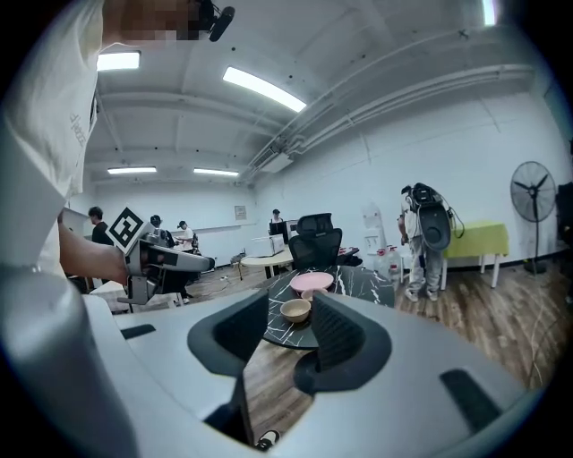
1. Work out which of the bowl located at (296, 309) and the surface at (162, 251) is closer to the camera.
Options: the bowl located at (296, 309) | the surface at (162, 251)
the surface at (162, 251)
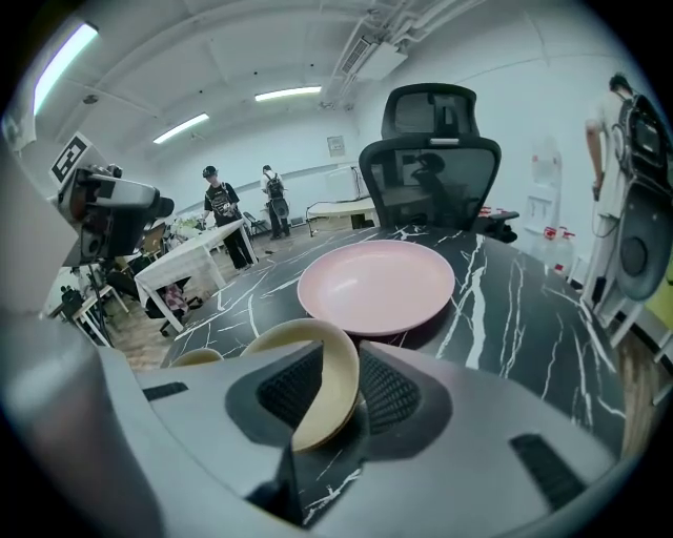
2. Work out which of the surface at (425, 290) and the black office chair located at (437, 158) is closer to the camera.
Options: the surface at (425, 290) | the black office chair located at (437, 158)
the surface at (425, 290)
